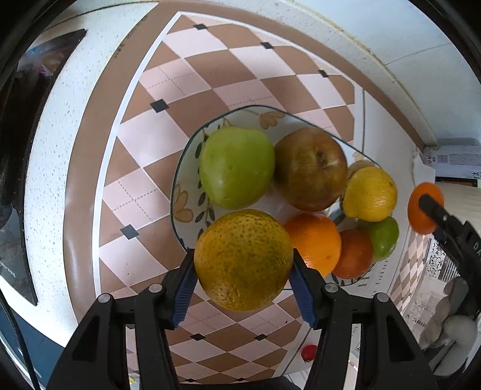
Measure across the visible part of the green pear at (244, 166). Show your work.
Actual size ≈ 5.0 cm
Edges: (198, 159), (274, 171)
Apparent size = √((274 - 198)² + (171 - 159)²) = 77 px
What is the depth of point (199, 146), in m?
0.134
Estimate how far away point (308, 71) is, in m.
0.178
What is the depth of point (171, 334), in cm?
16.8
